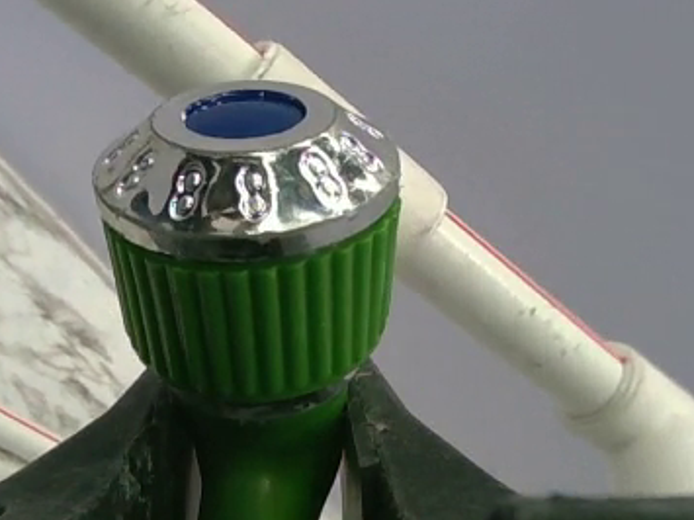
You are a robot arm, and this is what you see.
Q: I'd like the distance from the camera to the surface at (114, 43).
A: Approx. 17.5 cm.
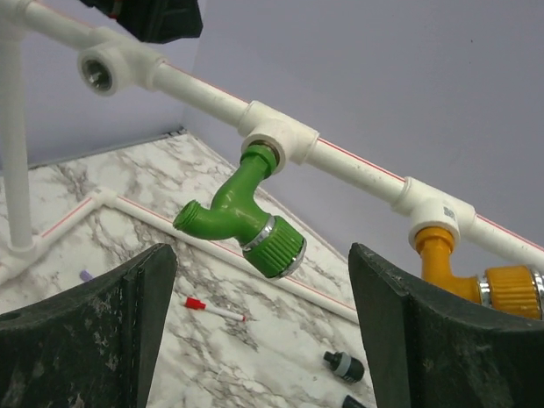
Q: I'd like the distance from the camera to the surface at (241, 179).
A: Approx. 23.2 cm.
